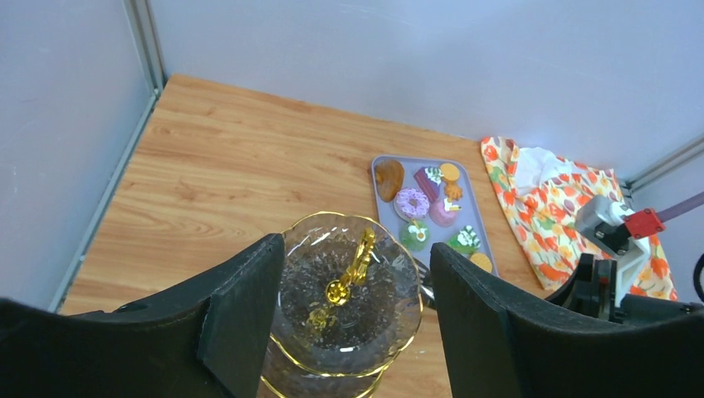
1. Looking at the picture, what's the actual width of the pink donut? Round it. Don't use digits.
seven centimetres
